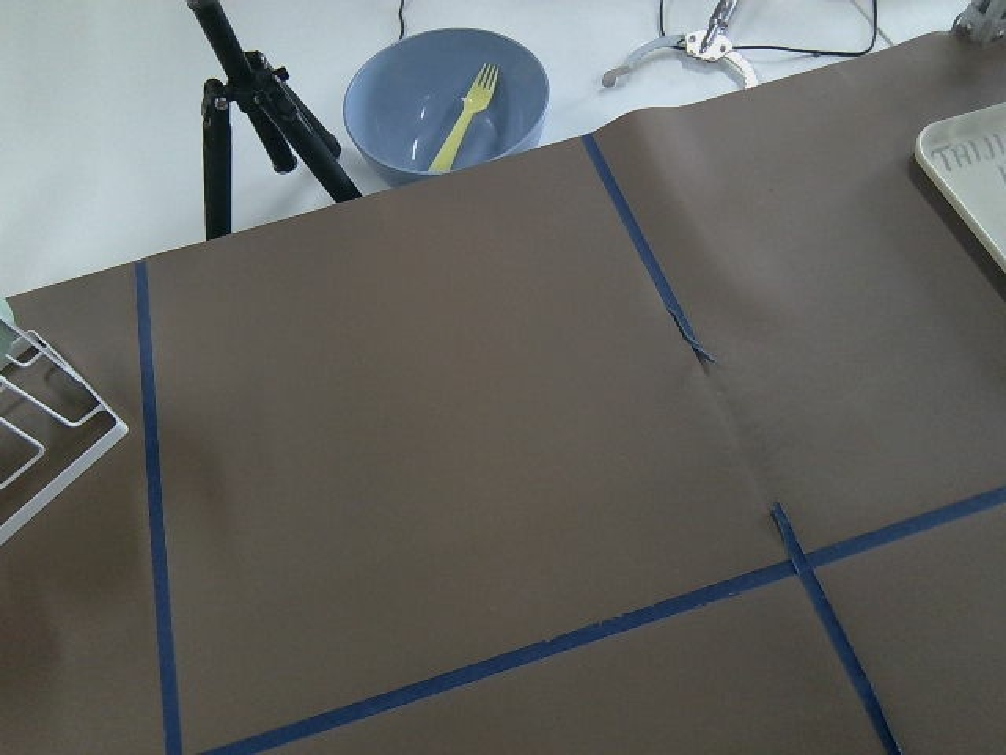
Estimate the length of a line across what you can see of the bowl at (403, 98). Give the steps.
Physical span ≈ 19.2 cm
Edges: (348, 127), (544, 71)
Span in pixels = √((544 − 348)² + (127 − 71)²) = 204 px
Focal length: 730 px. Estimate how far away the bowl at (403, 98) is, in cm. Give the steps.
Depth = focal length × physical span ÷ span in pixels = 730 × 19.2 ÷ 204 = 68.7 cm
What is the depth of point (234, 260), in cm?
60.3
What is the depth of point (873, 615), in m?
0.440
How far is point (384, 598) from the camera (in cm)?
46.8
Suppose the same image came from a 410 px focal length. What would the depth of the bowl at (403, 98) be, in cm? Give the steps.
Depth = focal length × physical span ÷ span in pixels = 410 × 19.2 ÷ 204 = 38.6 cm
